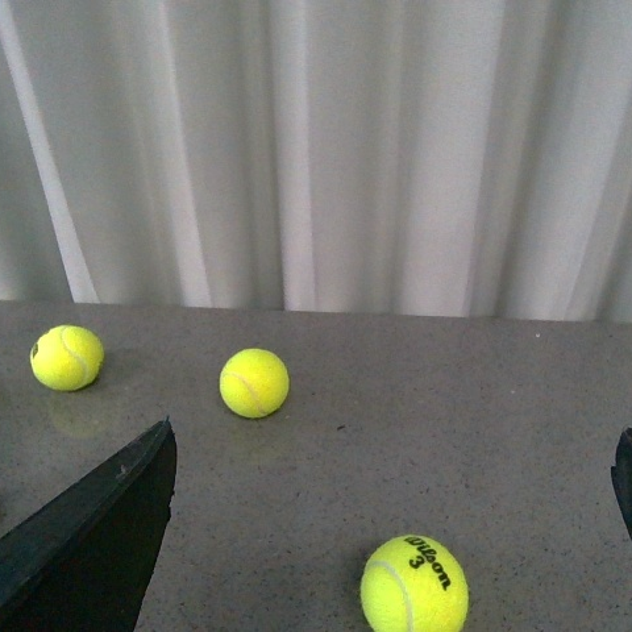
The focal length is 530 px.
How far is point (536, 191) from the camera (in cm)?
64.7
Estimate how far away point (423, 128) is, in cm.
59.5
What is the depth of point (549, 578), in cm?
37.7
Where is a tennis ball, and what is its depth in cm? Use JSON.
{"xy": [415, 591], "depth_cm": 30.7}
